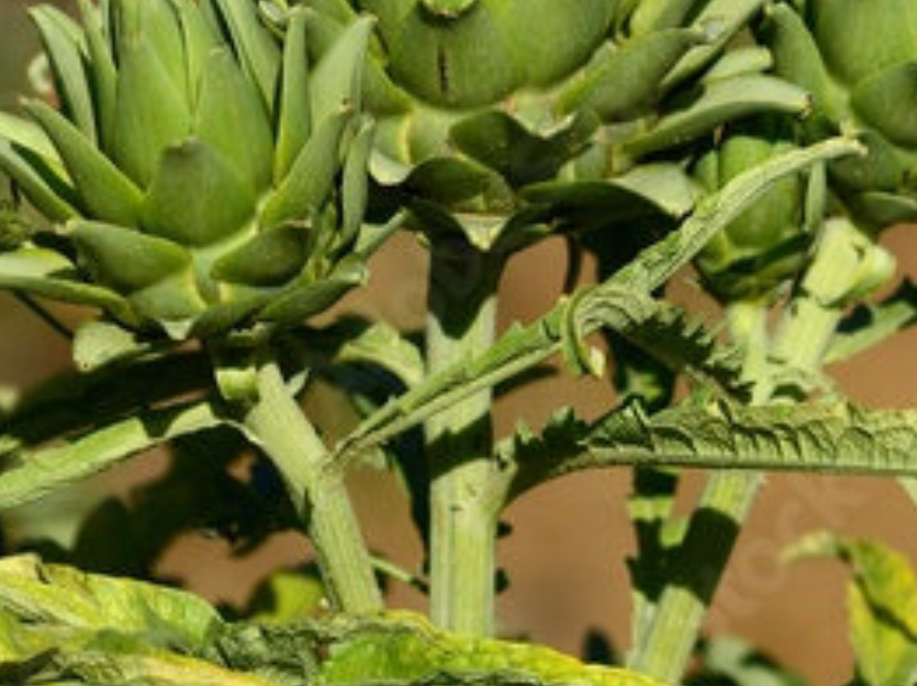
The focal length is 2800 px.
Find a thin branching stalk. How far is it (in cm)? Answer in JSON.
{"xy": [309, 491], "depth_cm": 52.0}
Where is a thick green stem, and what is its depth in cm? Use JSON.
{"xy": [463, 460], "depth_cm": 53.6}
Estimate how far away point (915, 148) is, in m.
0.536
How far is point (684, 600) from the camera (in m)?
0.550
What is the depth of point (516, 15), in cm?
50.1
